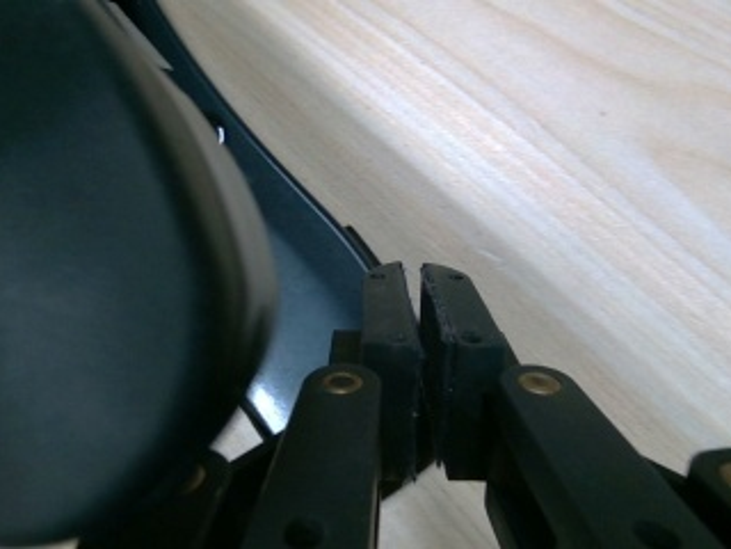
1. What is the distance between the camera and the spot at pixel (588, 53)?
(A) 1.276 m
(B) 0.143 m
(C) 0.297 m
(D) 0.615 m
(B) 0.143 m
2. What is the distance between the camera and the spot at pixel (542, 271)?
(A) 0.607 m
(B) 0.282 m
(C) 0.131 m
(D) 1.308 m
(C) 0.131 m
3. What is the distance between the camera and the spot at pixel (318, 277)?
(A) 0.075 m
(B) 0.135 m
(B) 0.135 m
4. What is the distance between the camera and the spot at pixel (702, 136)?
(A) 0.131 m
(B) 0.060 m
(A) 0.131 m
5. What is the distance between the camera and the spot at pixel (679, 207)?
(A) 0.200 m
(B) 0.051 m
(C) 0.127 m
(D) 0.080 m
(C) 0.127 m
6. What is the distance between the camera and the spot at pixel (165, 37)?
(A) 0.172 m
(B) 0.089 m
(A) 0.172 m
